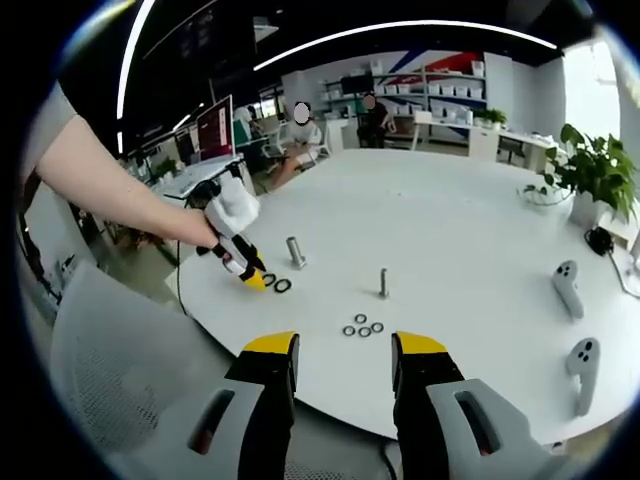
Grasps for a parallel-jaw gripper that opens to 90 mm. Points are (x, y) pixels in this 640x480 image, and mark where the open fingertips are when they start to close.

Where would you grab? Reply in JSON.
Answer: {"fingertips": [[288, 260], [301, 244]]}

